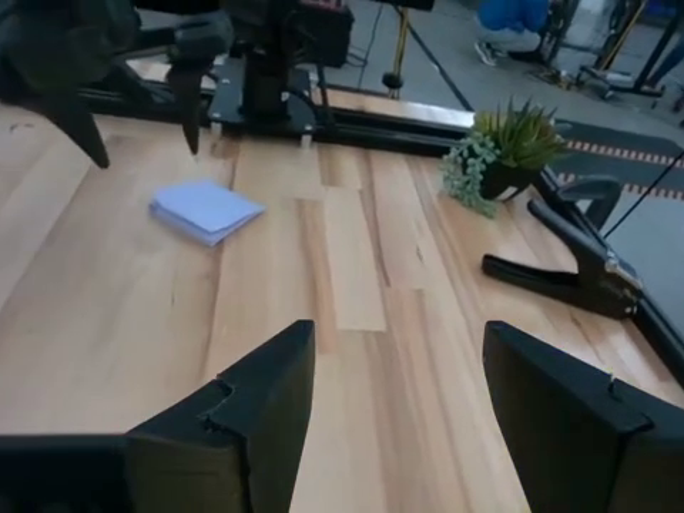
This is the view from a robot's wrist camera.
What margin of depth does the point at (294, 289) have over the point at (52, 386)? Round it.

About 10cm further away.

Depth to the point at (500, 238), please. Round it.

The depth is 50cm.

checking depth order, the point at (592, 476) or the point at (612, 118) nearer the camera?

Going with the point at (592, 476).

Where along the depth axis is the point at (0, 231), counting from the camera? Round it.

37cm.

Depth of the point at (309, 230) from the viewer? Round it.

Close to 45cm.

